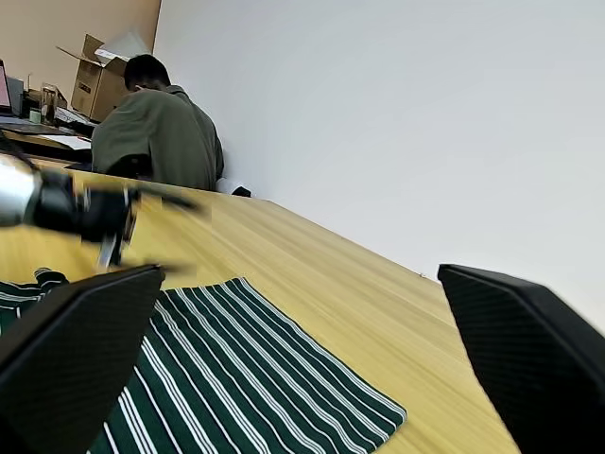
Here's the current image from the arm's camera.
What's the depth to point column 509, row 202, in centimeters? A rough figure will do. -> 62 centimeters
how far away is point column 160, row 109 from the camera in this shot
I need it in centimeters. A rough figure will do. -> 99 centimeters
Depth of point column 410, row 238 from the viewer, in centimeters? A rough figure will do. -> 77 centimeters
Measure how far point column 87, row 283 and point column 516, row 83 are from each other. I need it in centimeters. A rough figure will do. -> 80 centimeters
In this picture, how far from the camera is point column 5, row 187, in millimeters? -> 266 millimeters
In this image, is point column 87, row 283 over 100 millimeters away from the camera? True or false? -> false
